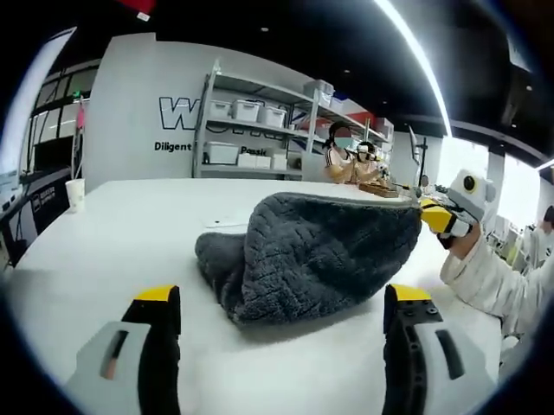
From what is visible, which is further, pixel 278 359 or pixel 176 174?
pixel 176 174

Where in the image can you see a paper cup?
(75, 192)

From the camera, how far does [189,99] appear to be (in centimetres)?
197.6

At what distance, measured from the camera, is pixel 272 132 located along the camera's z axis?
110.44 inches

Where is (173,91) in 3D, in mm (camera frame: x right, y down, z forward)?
(-1450, -1580, 1801)

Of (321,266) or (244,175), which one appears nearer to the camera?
(321,266)

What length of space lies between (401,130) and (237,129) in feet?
17.752

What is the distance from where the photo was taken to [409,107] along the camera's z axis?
3378 mm

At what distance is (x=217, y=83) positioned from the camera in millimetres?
1878

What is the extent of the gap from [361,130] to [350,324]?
4.280 metres

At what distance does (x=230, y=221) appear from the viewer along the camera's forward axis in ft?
1.335

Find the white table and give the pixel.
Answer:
(130,233)

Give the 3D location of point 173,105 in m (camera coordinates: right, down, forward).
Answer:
(-1.444, -1.375, 1.890)

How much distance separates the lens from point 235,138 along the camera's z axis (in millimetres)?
2557

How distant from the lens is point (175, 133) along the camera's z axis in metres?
2.044

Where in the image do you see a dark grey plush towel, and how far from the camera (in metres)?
(312, 251), 0.161 metres

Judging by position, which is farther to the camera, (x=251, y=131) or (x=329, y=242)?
(x=251, y=131)

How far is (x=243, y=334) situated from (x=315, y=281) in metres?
0.087

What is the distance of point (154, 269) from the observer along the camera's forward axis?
198mm

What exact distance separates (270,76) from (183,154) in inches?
74.62
